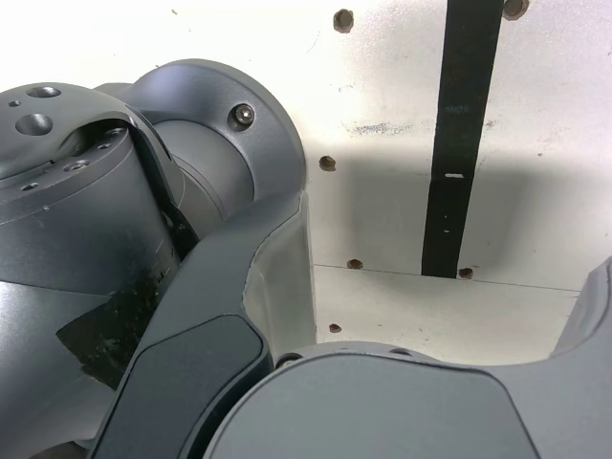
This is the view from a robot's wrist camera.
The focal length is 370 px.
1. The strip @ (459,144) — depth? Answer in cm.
17.2 centimeters
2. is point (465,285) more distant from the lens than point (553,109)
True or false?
true
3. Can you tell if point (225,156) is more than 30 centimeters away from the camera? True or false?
false
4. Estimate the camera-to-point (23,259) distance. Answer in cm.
8.8 centimeters
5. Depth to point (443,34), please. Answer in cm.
14.7 centimeters
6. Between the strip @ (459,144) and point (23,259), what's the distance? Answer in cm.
16.9 centimeters
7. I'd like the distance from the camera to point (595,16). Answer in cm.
13.3 centimeters
